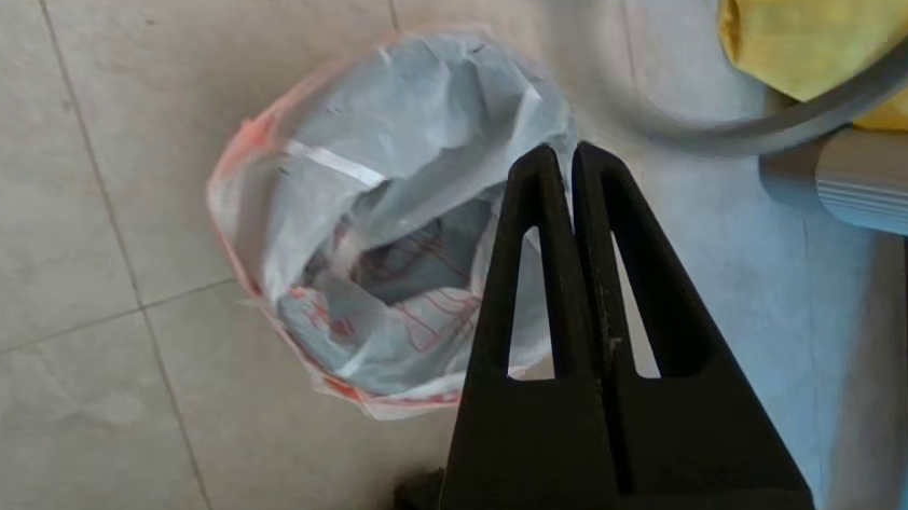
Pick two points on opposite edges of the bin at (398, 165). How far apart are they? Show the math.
Real size ≈ 24.9 cm
Opposite edges: (297, 357), (472, 27)
Size in the image = √((472 - 297)² + (357 - 27)²) = 374 px
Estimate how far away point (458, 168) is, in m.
0.530
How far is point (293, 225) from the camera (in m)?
0.430
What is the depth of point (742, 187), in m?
1.006
